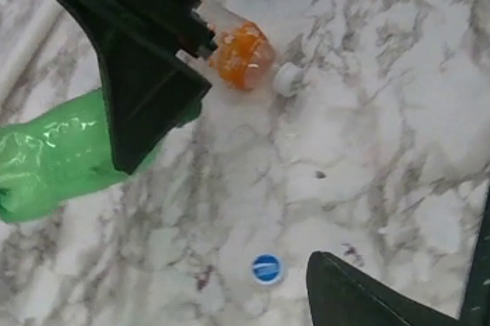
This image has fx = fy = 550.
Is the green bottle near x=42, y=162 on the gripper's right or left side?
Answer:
left
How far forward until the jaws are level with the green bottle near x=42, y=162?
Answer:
0.153 m
